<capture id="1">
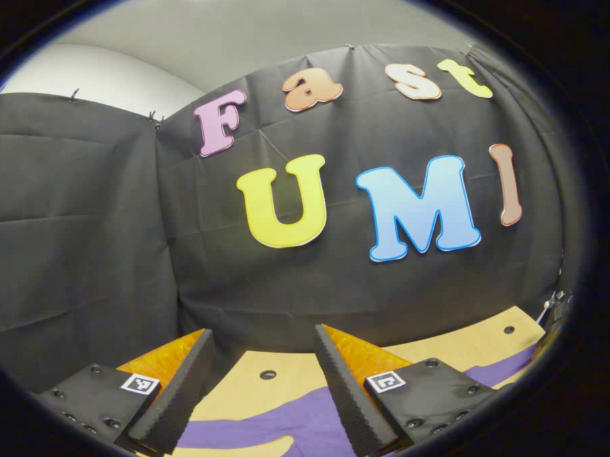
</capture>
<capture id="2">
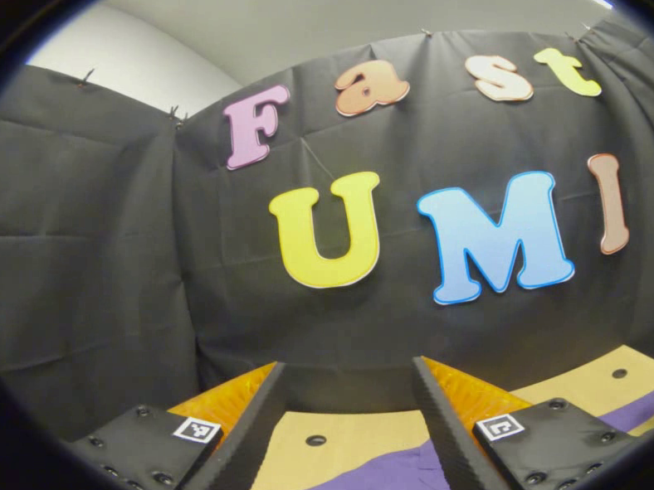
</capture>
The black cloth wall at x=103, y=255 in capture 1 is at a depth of 63.5cm.
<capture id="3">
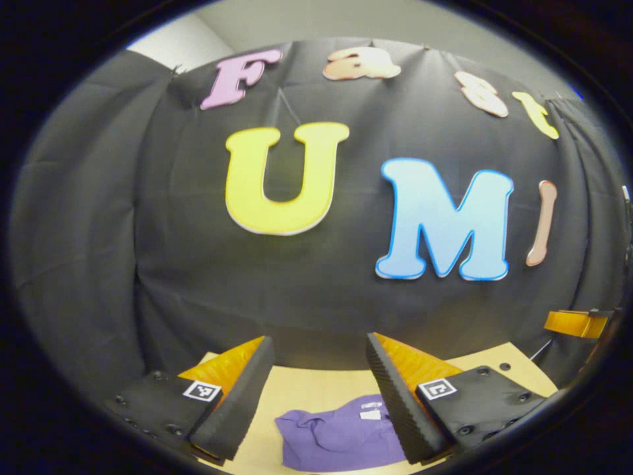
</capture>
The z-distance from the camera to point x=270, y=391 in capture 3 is 44.0cm.
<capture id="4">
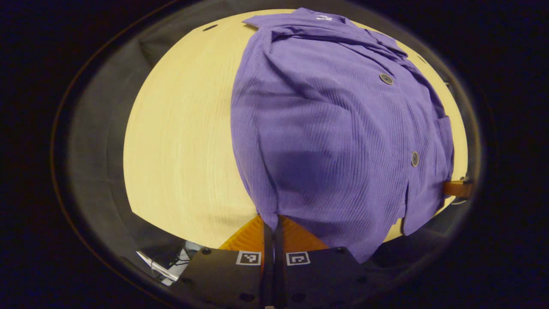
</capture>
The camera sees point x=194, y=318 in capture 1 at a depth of 100.9cm.
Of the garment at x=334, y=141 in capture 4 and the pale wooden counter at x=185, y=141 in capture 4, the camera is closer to the garment.
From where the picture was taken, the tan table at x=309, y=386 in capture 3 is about 47.4cm away.
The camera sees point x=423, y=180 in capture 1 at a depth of 65.8cm.
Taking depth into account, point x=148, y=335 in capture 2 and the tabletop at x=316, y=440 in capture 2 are 77.6cm apart.
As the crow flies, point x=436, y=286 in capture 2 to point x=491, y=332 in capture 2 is 22.0cm.
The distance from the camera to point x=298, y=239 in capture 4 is 8.9cm.
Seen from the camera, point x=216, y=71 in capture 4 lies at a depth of 15.8cm.
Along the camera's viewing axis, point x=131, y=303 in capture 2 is 81.7cm out.
